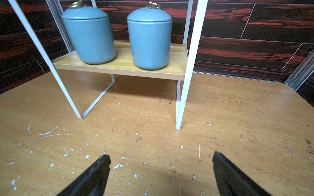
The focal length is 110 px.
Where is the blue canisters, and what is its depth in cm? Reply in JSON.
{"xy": [89, 35], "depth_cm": 19.5}
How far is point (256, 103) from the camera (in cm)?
38.9
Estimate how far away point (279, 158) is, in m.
0.250
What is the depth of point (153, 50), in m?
0.188
